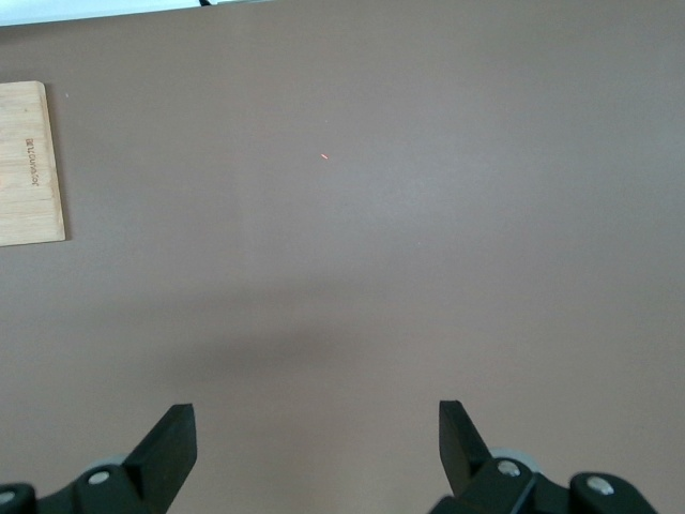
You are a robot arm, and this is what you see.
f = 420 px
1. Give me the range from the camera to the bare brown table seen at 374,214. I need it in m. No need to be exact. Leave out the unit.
0.63
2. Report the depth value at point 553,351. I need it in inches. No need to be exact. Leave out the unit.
25
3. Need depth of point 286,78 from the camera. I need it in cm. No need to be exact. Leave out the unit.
62
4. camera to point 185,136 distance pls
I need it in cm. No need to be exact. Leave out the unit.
63
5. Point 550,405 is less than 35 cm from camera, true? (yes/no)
No.
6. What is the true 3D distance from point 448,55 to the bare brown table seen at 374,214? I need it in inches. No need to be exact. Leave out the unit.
10
